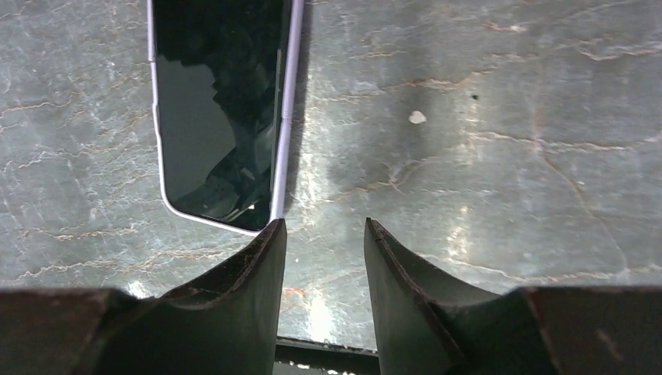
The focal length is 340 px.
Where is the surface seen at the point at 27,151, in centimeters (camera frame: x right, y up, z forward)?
(-20.7, 2.5, 22.8)

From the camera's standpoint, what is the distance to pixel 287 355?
0.24m

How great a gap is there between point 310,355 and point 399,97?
0.597 ft

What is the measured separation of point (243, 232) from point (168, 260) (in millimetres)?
73

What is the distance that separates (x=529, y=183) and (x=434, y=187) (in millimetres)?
45

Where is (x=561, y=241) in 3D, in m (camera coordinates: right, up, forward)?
(0.117, -0.027, 0.169)

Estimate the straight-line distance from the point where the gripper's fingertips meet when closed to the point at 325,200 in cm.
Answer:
4.2

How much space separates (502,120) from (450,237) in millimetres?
65

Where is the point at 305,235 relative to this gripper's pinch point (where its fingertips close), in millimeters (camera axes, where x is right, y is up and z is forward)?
(-12, -11, 52)

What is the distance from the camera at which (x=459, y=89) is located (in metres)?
0.16

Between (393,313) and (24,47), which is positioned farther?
(24,47)

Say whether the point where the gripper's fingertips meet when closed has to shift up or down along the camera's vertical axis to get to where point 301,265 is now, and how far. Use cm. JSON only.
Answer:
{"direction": "down", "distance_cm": 3.0}

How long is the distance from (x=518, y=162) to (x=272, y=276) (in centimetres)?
12.8

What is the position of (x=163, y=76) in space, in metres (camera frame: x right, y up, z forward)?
(-0.087, 0.059, 0.175)

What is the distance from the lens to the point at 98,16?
18.4 centimetres

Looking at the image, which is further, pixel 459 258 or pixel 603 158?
pixel 459 258

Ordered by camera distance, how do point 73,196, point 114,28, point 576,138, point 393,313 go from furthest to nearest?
point 73,196 → point 114,28 → point 576,138 → point 393,313

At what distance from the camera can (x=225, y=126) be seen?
17.8 centimetres

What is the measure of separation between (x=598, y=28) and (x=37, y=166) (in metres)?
0.33

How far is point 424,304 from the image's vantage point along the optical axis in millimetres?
60

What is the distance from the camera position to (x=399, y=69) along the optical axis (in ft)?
0.52

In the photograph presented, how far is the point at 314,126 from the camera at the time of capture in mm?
177

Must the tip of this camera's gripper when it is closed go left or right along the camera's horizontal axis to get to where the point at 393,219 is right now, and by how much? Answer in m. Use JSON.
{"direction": "right", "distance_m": 0.037}

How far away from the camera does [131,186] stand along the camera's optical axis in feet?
0.71

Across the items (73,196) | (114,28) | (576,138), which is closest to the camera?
(576,138)

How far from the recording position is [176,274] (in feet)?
0.77
